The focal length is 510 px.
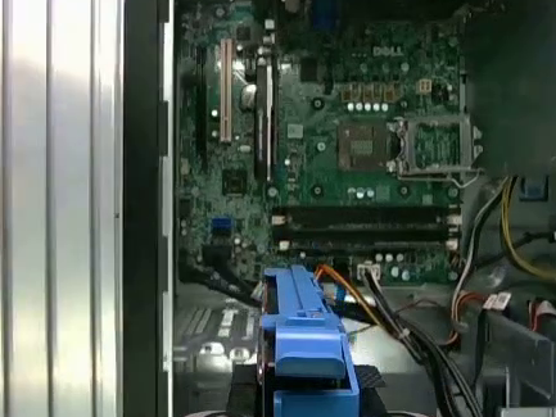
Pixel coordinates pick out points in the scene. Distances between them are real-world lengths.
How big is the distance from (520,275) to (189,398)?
0.309 metres

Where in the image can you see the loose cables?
(426, 348)

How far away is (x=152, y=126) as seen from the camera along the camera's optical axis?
0.913 ft

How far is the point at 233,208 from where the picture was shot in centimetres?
43.6

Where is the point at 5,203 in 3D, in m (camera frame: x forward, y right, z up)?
(0.450, -0.244, 0.005)

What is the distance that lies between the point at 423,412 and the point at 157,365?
284 mm

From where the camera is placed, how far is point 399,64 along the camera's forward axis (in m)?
0.437

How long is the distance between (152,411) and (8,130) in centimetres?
30.1

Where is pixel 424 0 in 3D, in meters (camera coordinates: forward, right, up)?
(0.353, 0.103, 0.146)

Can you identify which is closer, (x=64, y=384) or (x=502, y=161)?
(x=502, y=161)

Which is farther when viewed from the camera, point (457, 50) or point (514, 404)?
point (457, 50)

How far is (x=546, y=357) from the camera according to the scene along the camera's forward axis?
0.314 metres

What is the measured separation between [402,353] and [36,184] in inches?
14.23

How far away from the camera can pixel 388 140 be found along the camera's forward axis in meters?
0.439

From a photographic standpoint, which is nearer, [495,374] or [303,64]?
[495,374]

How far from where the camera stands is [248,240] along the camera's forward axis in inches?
17.15

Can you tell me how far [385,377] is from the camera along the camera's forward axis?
46.2cm

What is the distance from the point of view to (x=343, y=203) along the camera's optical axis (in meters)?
0.439
